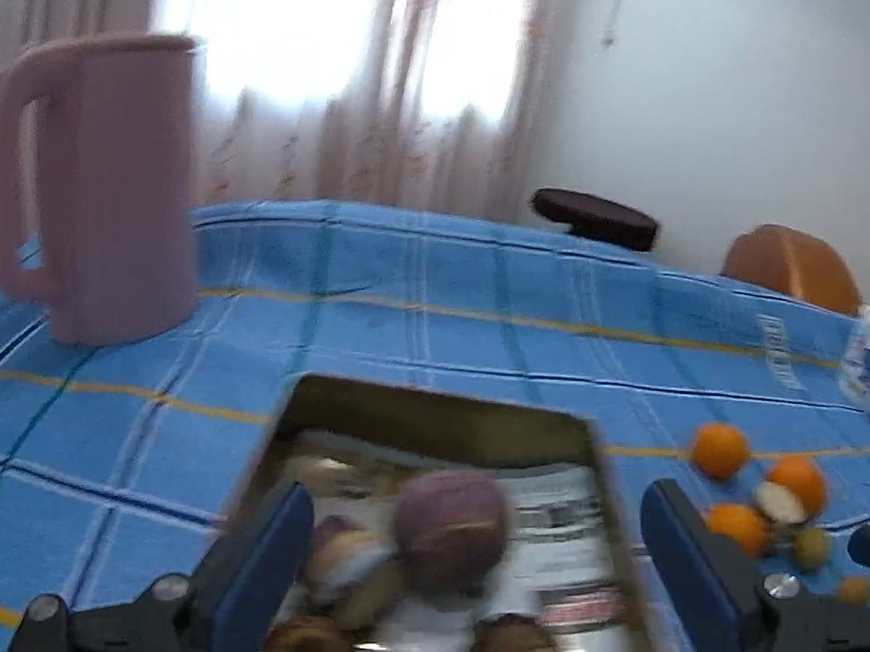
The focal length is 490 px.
The depth of the purple round fruit at (450, 515) is 16.5 centimetres.
A gripper closing on the purple round fruit at (450, 515) needs an opening of about 4.2 centimetres.
